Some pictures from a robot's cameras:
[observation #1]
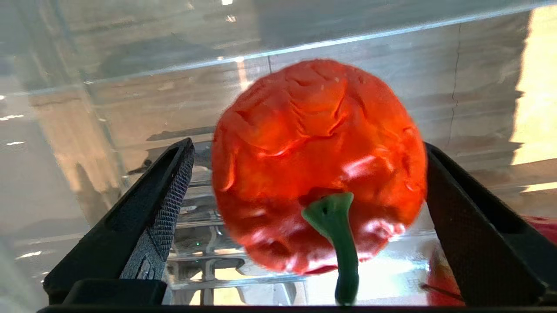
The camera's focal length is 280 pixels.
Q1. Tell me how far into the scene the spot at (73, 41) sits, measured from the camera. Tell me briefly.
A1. 18.4 cm.

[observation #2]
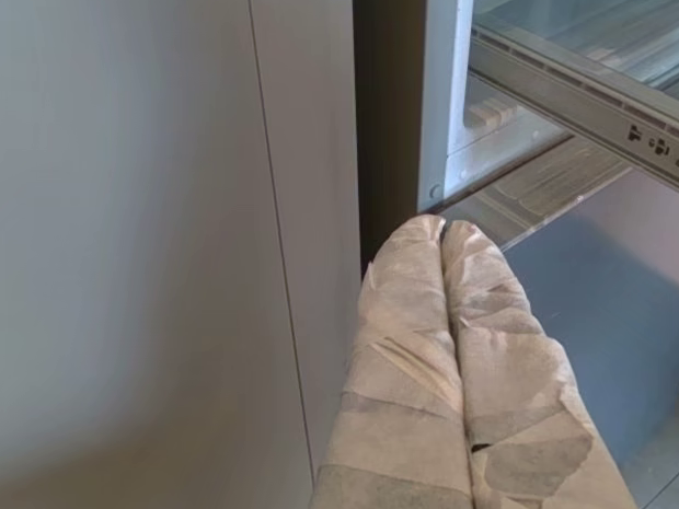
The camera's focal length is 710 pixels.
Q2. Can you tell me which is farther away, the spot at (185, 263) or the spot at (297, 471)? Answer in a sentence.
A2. The spot at (297, 471) sits farther back.

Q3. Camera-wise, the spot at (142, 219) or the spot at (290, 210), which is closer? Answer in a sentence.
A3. That's the spot at (142, 219).

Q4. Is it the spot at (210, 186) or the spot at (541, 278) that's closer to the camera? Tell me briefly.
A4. The spot at (210, 186), I think.

